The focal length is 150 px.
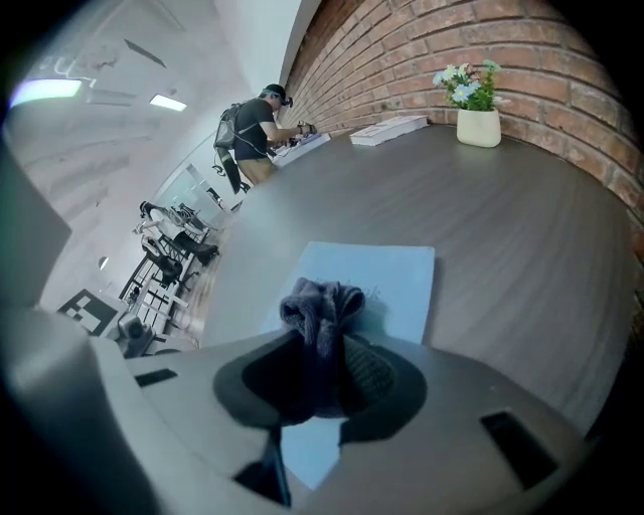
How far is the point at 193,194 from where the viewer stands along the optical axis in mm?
3641

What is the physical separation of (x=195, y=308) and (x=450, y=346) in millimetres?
2672

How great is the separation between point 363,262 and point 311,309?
7.8 cm

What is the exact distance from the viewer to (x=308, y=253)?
199 mm

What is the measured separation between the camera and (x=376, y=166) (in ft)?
0.98

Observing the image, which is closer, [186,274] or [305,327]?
[305,327]

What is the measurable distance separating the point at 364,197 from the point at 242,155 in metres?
1.35

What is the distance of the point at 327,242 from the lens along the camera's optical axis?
0.20 m

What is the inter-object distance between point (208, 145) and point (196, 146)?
0.37m

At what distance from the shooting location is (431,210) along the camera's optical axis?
0.524ft

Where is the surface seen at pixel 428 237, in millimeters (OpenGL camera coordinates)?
(114, 17, -141)

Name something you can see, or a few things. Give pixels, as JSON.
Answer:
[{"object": "brick wall", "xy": [423, 51]}]

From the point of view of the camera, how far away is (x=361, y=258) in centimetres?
15.6

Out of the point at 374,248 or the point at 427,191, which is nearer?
the point at 374,248

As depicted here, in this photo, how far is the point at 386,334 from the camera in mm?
101

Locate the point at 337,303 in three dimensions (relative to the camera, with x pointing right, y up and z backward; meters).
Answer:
(0.013, -0.036, -0.109)

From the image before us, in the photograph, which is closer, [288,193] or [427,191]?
[427,191]

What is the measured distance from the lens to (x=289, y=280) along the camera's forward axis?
0.18 metres
